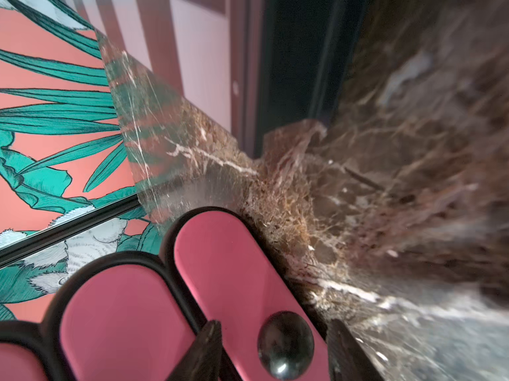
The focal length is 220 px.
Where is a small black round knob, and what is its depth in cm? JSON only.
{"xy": [284, 339], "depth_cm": 11.3}
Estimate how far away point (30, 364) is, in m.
0.101
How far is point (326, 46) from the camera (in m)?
0.066
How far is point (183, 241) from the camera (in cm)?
14.2
